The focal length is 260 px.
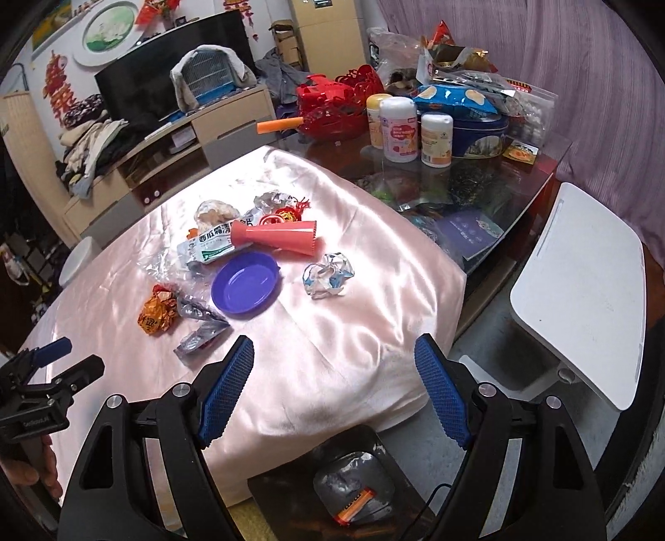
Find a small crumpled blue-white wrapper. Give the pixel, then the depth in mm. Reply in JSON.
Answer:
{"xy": [328, 273], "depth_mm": 244}

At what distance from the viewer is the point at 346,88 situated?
1.432 feet

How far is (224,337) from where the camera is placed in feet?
0.737

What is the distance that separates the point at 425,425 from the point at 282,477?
0.335m

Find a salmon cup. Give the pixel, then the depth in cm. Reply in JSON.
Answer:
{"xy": [277, 237], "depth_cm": 25.4}

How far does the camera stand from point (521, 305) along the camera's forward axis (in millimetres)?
310

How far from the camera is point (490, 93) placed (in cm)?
28.6

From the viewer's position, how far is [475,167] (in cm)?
35.1

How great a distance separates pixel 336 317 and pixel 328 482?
22.4 centimetres

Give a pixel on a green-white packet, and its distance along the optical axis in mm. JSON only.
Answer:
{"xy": [212, 246], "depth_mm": 269}

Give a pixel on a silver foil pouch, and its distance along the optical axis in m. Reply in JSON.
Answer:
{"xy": [200, 335], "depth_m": 0.214}

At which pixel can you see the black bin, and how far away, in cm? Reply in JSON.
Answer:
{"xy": [345, 487], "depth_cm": 23.3}

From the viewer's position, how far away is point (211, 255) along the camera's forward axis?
26.2cm

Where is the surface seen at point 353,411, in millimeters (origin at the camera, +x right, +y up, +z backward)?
(19, -126, -209)

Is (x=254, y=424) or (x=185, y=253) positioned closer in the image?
(x=254, y=424)

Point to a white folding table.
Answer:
[582,283]

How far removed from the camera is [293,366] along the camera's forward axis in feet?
0.643

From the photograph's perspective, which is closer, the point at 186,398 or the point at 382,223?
the point at 186,398

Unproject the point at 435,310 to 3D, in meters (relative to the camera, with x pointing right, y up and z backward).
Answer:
(0.090, -0.032, -0.208)

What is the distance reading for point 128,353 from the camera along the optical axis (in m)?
0.228

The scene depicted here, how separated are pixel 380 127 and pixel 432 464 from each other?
2.167 feet

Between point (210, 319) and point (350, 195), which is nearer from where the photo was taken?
point (210, 319)

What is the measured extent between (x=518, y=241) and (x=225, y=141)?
59.55 inches
